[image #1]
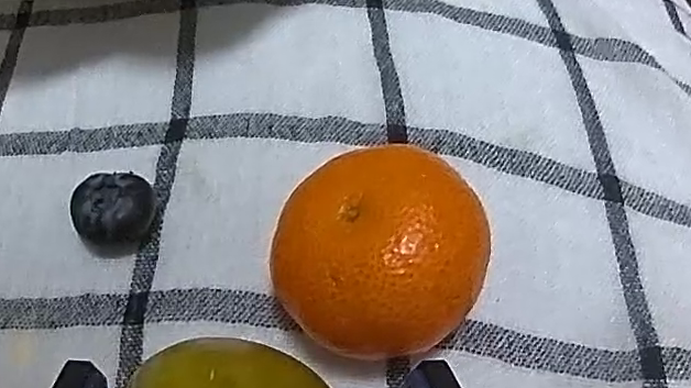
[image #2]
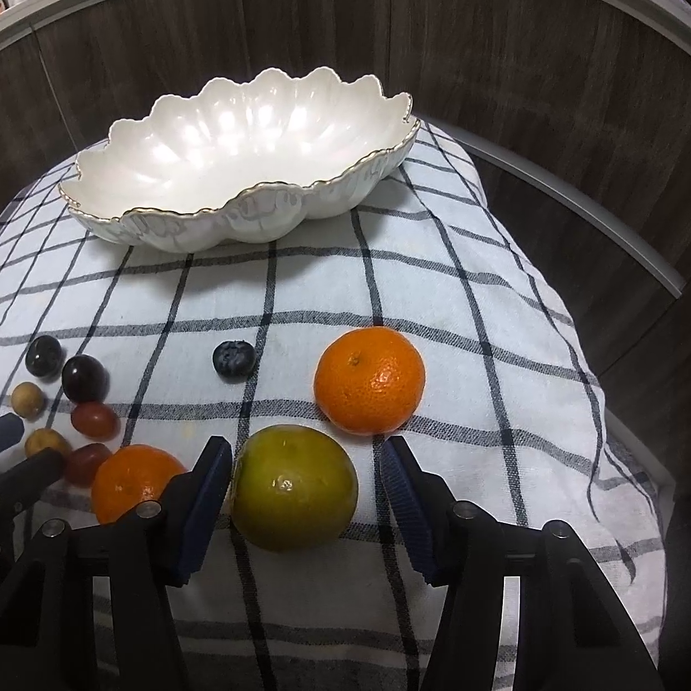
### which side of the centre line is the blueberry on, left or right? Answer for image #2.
left

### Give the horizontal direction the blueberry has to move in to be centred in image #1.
right

